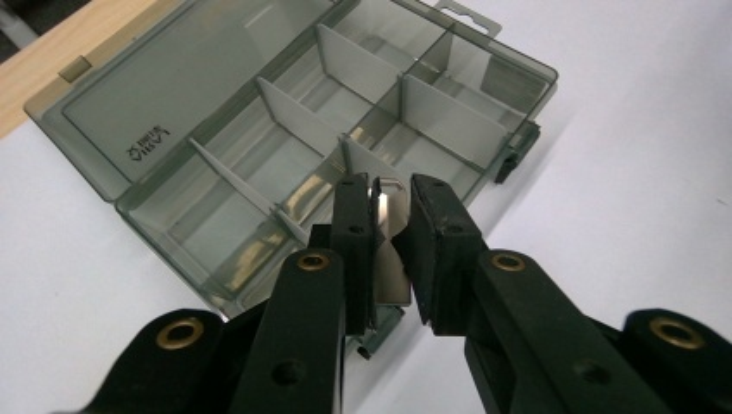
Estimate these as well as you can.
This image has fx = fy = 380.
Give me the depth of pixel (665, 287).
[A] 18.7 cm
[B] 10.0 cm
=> [A]
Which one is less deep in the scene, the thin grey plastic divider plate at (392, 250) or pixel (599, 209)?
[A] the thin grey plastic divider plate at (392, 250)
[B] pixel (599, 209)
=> [A]
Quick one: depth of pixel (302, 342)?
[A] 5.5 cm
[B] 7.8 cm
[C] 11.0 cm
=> [A]
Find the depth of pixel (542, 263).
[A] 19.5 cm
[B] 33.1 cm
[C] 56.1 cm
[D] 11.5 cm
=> [A]
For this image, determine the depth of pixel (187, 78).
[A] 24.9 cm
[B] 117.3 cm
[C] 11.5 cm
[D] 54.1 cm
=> [A]
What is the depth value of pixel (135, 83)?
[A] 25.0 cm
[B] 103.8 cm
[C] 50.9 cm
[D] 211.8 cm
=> [A]
